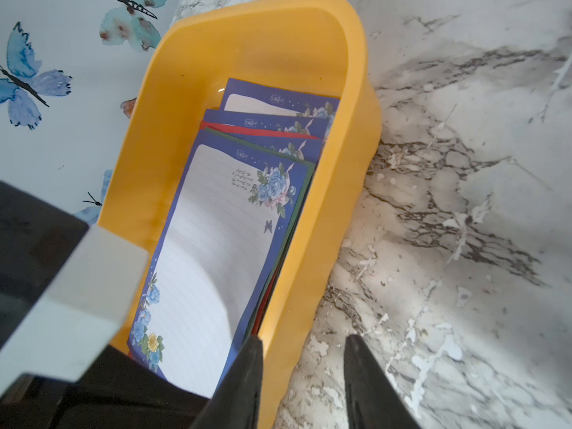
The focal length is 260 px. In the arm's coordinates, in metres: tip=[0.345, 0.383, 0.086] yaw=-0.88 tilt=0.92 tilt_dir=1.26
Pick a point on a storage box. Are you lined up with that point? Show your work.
Storage box: pixel (290, 42)
Where the gripper would land if lowered straight down: (372, 325)
Error right in the picture ≈ -0.022 m
Error up in the picture ≈ 0.165 m
Picture right, in the arm's axes = (cos(yaw), sin(yaw)) = (cos(-0.88), sin(-0.88)) = (0.637, -0.771)
Picture up, in the arm's axes = (-sin(yaw), cos(yaw)) = (0.771, 0.637)
Move = error right × picture right + error up × picture up = -0.022 × (0.637, -0.771) + 0.165 × (0.771, 0.637) = (0.113, 0.122) m
New position = tip + move = (0.345, 0.383) + (0.113, 0.122) = (0.458, 0.505) m
Length of the move = √(0.113² + 0.122²) = 0.166 m
Lined up (within 0.02 m)? 0.166 ≥ 0.02, so no
